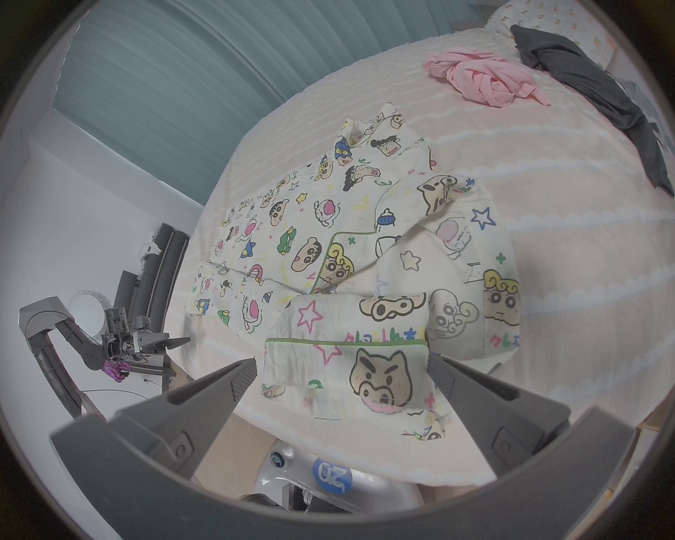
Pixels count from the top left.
> Please tell me whether point (381, 194) or point (406, 288) is farther from the camera.
a) point (406, 288)
b) point (381, 194)
b
> Please tell me whether point (241, 328) or point (178, 207) is farther from the camera.
a) point (241, 328)
b) point (178, 207)
b
> Please tell me whether point (319, 211) or point (458, 270) is farther from the camera.
a) point (319, 211)
b) point (458, 270)
a
> What distance is point (280, 249) from the camera at?
a) 114.0 inches
b) 11.3 inches
c) 52.7 inches
d) 24.3 inches
b
